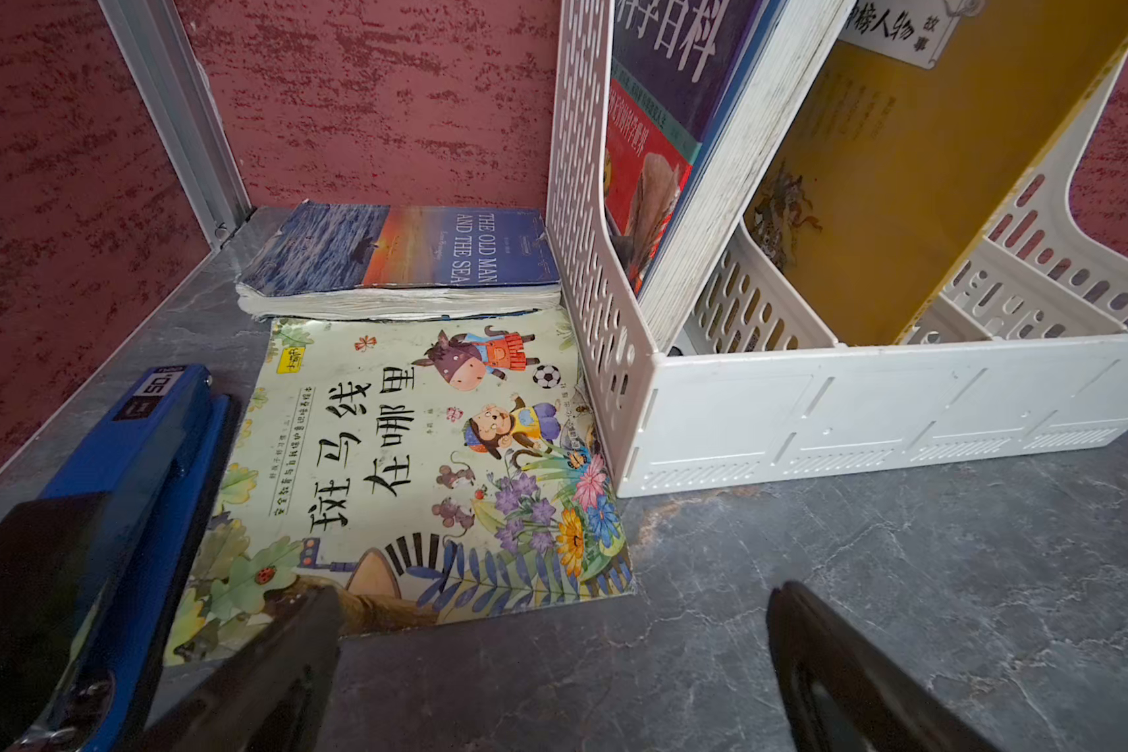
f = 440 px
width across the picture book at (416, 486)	18 cm
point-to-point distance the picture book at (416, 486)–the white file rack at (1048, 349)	30 cm
